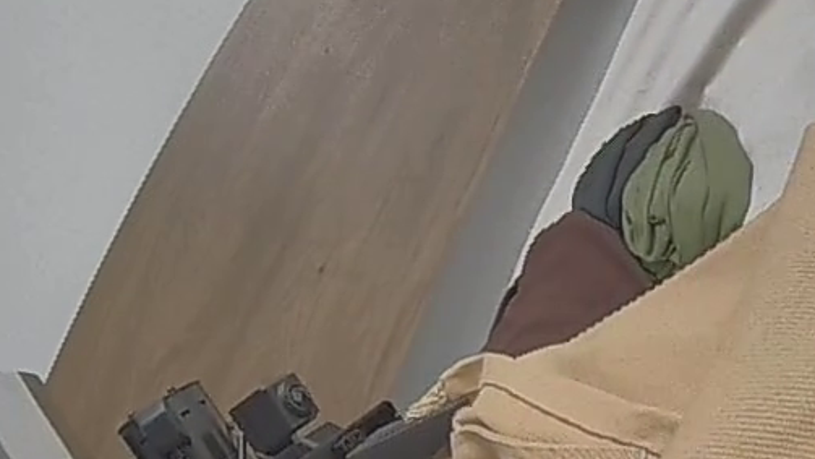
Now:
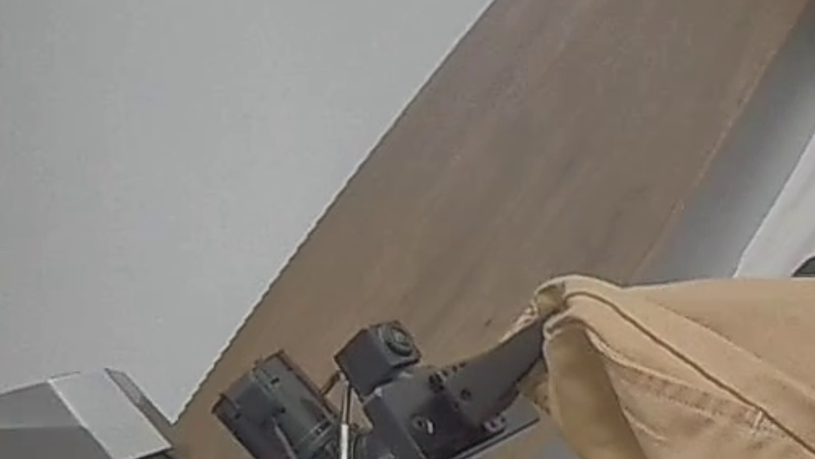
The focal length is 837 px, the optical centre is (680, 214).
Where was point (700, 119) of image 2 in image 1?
[512, 31]
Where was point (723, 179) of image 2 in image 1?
[549, 90]
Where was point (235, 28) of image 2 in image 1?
[29, 17]
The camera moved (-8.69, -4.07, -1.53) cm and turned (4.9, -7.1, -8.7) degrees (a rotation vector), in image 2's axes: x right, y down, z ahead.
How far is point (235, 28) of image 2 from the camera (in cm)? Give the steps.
In image 1: (29, 17)
Lens distortion: too large to triangulate
Depth by eye ≈ 109.6 cm
